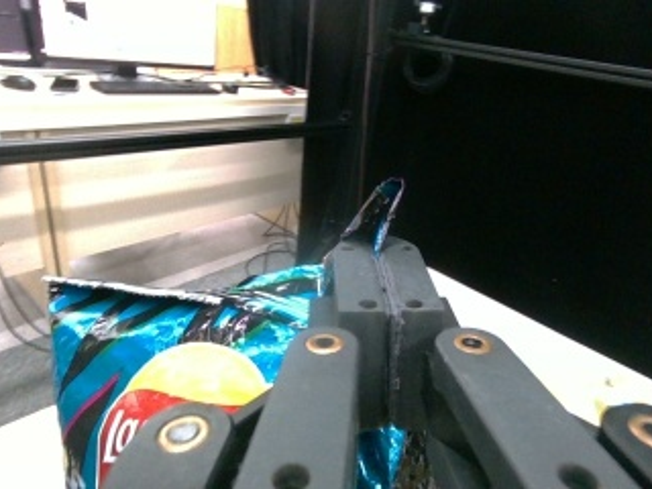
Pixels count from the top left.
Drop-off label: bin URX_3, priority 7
Input: Quick check: how far is the monitor located at (131, 31) from the surface at (573, 176)?
Output: 1.61 metres
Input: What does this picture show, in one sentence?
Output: A robot gripper holds a crinkly blue snack bag by its edge, with a computer desk in the background.
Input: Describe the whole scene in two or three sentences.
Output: A dark grey robotic gripper is pinching the edge of a shiny blue snack bag with a red and yellow logo, above a white surface. Behind it on the left is a desk with a computer screen, a keyboard and a mouse. The right side of the background is covered by something black.
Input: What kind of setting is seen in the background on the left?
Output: A computer workstation in an indoor room
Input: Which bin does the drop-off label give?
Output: The label gives bin URX_3.
